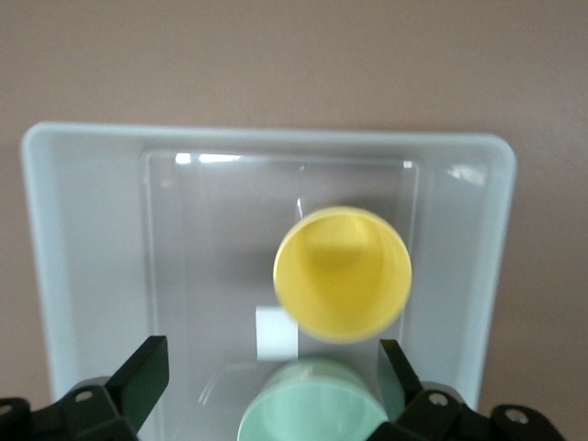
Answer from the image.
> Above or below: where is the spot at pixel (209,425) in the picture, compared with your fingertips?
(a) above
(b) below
b
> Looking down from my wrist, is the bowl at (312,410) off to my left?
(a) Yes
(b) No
b
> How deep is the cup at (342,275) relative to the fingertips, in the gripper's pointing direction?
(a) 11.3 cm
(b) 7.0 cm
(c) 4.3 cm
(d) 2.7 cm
a
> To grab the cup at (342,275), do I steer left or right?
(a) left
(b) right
b
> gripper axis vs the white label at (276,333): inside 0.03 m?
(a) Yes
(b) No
b
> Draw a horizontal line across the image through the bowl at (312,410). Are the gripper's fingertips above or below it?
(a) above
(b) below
a
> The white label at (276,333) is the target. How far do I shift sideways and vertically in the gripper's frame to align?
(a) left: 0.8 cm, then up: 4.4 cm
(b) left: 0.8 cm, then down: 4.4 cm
b
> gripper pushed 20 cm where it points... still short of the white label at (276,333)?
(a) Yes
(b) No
b
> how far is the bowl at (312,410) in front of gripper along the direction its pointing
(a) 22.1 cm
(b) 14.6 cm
b
